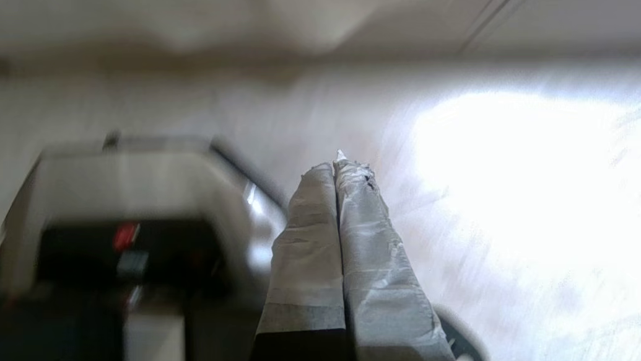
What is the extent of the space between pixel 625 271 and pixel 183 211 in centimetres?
73.5

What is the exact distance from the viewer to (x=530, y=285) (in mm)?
714

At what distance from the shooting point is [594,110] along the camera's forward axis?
693 millimetres

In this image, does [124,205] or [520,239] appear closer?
[124,205]

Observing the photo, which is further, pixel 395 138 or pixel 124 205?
pixel 395 138

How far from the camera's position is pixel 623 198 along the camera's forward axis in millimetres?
687

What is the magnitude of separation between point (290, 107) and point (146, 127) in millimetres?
283

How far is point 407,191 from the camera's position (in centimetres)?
72.4

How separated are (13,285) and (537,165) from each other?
2.761 ft

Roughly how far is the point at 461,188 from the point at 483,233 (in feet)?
0.29

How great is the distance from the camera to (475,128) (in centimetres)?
70.7

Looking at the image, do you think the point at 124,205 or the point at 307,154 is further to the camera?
the point at 307,154

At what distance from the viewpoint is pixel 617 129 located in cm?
68.6

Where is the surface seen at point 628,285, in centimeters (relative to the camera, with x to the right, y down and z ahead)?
(52.9, 18.0, 69.6)

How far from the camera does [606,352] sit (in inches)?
27.86

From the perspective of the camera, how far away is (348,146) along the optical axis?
0.73m

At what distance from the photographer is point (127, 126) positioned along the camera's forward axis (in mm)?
754

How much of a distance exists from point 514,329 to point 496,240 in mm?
166

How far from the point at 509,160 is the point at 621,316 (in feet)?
1.10

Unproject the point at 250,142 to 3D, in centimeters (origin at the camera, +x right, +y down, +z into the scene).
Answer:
(-13.1, -6.9, 74.0)

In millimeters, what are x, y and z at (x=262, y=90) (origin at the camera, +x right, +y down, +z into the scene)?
(-105, -161, 720)
